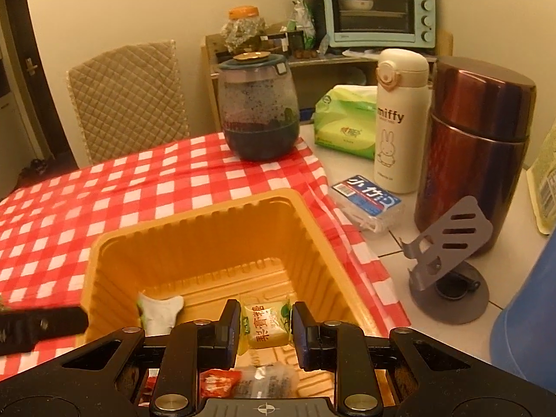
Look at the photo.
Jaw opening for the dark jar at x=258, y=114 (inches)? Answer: 4.5in
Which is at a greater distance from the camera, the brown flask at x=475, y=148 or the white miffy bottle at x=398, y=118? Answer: The white miffy bottle
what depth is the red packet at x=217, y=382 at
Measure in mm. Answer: 217mm
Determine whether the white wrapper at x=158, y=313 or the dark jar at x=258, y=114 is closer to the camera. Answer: The white wrapper
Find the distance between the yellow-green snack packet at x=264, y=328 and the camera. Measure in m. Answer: 0.131m
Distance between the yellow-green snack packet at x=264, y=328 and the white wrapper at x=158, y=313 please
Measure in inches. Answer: 6.7in
